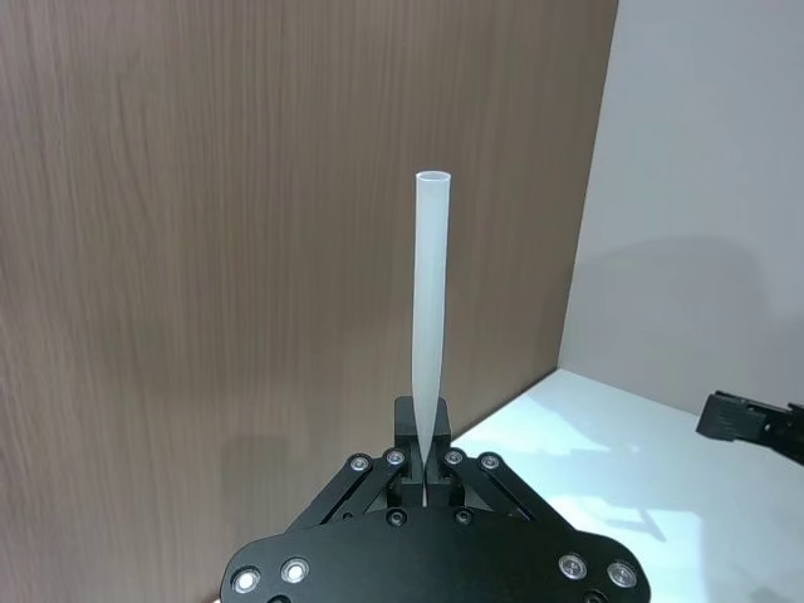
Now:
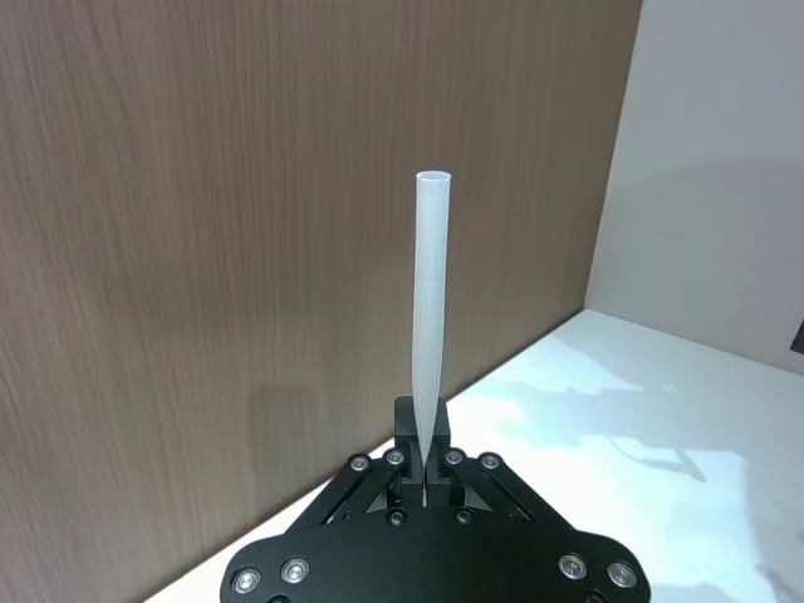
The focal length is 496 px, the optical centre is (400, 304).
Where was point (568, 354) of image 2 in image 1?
[541, 414]
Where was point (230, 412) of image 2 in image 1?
[219, 473]
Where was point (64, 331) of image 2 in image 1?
[78, 401]
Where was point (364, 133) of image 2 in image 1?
[351, 221]
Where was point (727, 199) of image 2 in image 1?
[684, 271]
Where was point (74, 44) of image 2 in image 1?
[110, 163]
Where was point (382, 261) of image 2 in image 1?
[364, 331]
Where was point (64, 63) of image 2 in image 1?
[101, 178]
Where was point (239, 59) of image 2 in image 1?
[245, 166]
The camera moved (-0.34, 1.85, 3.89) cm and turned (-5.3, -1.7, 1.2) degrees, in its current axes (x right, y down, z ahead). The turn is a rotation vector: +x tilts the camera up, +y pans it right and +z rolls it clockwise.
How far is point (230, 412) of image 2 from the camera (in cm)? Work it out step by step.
In image 1: (219, 473)
Lens distortion: small
Without the rotation = (219, 473) rotated by (5.3, 1.7, -1.2) degrees = (243, 425)
Disparity in x = 243 - 230 = 13 px
Pixels from centre = 243 - 400 = -157 px
Depth = (focal length * move right - pixels from centre * move ahead) / disparity = (496 * (-0.34) - (-157) * 3.89) / 13 = (-168.64 - (-610.73)) / 13 = 442.09 / 13 = 34.0 cm
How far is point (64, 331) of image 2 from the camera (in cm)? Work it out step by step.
In image 1: (78, 401)
Lens distortion: small
Without the rotation = (78, 401) rotated by (5.3, 1.7, -1.2) degrees = (104, 359)
Disparity in x = 104 - 64 = 40 px
Pixels from centre = 104 - 400 = -296 px
Depth = (focal length * move right - pixels from centre * move ahead) / disparity = (496 * (-0.34) - (-296) * 3.89) / 40 = (-168.64 - (-1151.44)) / 40 = 982.8 / 40 = 24.6 cm
